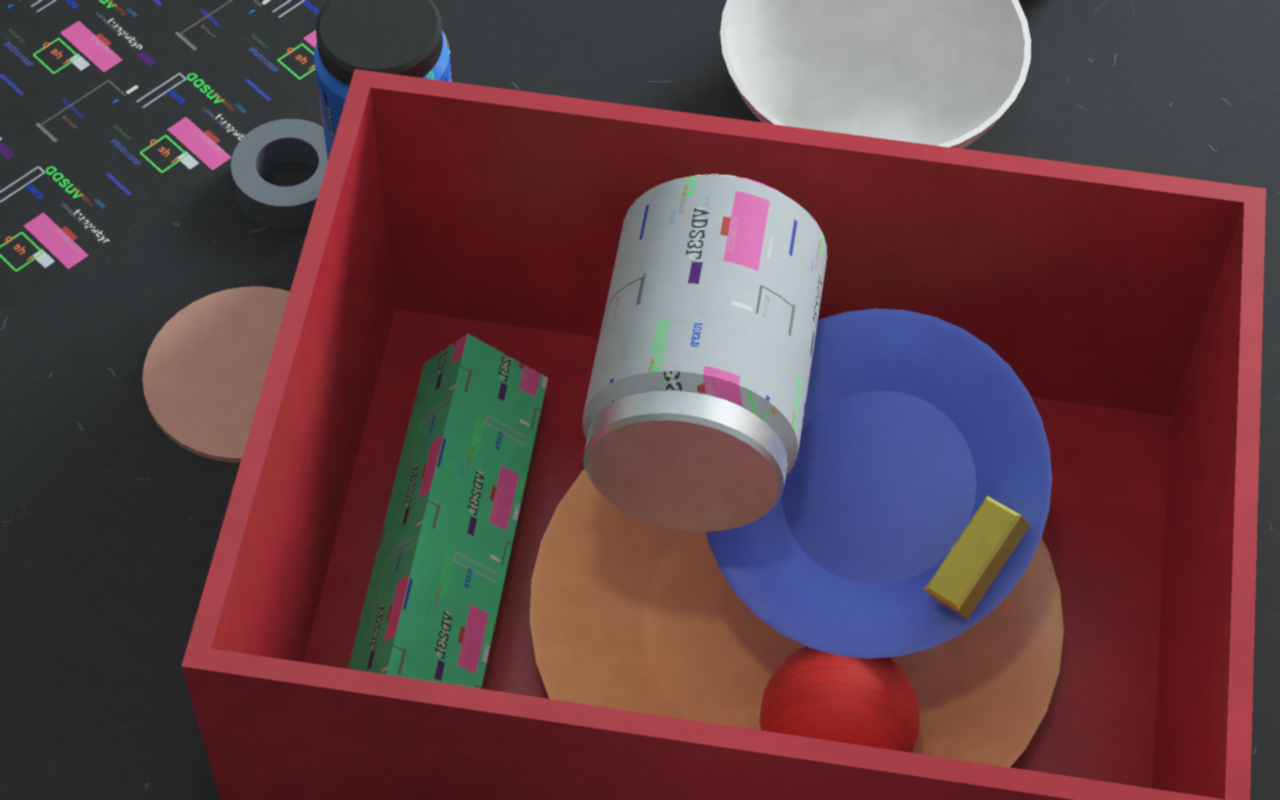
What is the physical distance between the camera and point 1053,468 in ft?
3.97

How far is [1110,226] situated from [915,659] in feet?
0.70

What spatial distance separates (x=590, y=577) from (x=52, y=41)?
1248 mm

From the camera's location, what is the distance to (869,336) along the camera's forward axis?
3.615 feet

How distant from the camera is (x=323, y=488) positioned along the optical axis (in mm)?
1136

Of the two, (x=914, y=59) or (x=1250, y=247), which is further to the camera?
(x=914, y=59)

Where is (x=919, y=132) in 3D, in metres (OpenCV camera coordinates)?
(0.145, -0.139, 1.320)

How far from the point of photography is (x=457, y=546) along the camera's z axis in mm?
1127

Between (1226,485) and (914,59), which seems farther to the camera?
(914,59)

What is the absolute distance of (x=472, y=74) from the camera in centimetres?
134.4

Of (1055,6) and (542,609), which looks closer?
(542,609)

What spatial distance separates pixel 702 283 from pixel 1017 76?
1.086ft

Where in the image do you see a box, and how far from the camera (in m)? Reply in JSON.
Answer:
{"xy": [451, 518], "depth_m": 1.131}

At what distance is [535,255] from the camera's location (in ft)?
3.94

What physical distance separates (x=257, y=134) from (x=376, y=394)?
164 millimetres

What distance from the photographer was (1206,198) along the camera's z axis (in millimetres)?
1089

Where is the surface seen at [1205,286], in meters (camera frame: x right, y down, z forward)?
(0.254, -0.051, 1.139)

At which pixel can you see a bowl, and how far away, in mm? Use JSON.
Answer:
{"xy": [879, 65], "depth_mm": 1346}

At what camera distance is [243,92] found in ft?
7.23
